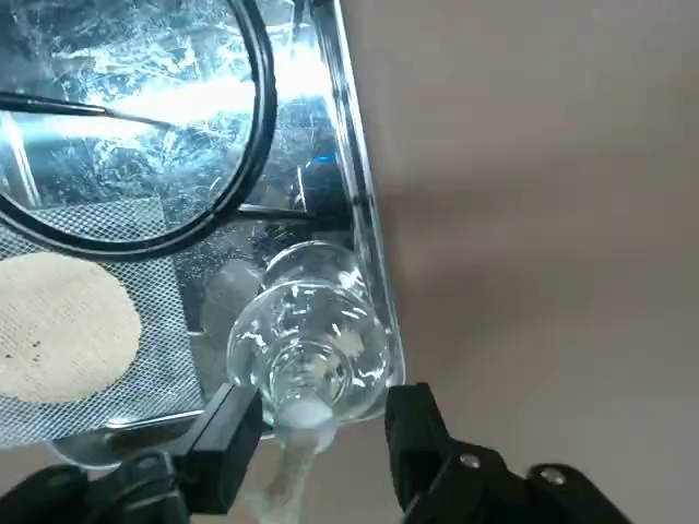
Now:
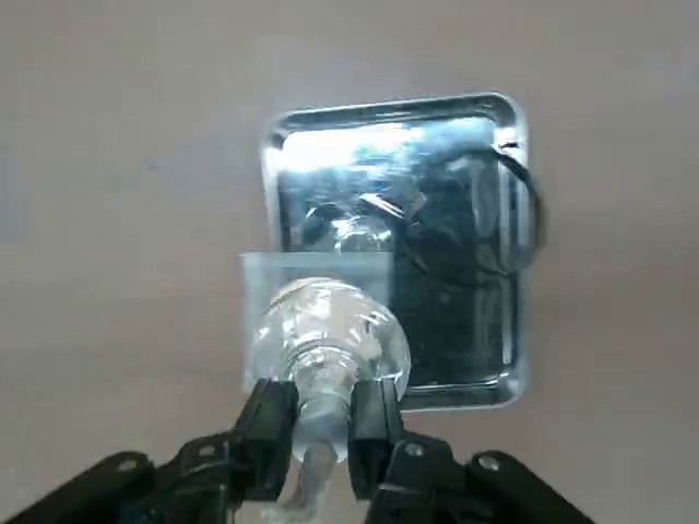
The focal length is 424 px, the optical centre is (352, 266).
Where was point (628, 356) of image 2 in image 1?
[555, 312]
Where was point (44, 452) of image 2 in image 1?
out of view
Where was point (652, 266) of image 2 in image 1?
[576, 171]
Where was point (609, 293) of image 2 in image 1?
[518, 220]
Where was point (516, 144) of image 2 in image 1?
out of view
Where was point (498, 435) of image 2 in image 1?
[386, 451]
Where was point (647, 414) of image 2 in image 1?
[589, 390]
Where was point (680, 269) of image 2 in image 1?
[617, 170]
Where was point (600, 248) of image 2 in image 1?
[494, 150]
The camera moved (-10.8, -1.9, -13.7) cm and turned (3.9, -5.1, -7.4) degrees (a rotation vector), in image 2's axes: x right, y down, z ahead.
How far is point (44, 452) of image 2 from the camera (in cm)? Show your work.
Same point in image 1: out of view, so can't triangulate
Depth ≈ 43.5 cm
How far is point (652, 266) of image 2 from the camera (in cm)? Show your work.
Same point in image 1: (576, 171)
Lens distortion: small
With the camera's turn undone = (576, 171) rotated by (-3.9, 5.1, 7.4) degrees = (633, 230)
Shift in y = 230 - 266 = -36 px
Pixels from centre = 230 - 266 = -36 px
Depth = (focal length * move down - pixels from centre * move ahead) / shift = (424 * (-1.9) - (-36) * (-13.7)) / (-36) = (-805.6 - 493.2) / (-36) = -1298.8 / (-36) = 36.1 cm
